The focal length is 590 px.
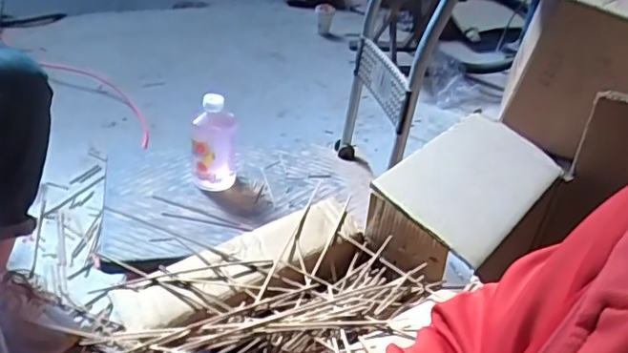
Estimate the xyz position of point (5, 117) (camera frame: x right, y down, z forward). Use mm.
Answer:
(-459, -87, 878)

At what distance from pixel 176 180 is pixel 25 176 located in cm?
32.8

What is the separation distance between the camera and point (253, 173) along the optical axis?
1286mm

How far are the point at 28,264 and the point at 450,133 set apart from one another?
842mm

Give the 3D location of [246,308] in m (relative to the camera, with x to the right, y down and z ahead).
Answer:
(-0.092, 0.181, 0.806)

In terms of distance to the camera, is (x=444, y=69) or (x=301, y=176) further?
(x=444, y=69)

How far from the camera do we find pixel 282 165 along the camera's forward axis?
1318 mm

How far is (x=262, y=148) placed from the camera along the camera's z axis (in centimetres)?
137.6

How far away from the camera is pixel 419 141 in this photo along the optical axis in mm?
1676

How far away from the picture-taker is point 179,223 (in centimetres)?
112.2

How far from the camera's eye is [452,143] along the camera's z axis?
799mm

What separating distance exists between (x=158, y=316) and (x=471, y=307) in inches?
21.64

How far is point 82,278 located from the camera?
1124mm

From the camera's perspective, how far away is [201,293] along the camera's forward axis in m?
0.822

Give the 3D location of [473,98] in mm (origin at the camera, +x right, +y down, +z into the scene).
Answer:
(523, -254, 1930)

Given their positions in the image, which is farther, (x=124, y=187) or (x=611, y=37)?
(x=611, y=37)

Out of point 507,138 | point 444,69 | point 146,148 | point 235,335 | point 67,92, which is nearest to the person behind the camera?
point 235,335

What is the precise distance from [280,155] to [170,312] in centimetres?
59.8

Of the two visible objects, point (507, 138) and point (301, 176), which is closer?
point (507, 138)

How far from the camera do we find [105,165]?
1.408 meters

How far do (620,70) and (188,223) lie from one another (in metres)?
1.134

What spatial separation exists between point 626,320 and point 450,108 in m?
1.755

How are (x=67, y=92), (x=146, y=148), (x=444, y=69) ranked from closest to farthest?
(x=146, y=148) → (x=67, y=92) → (x=444, y=69)
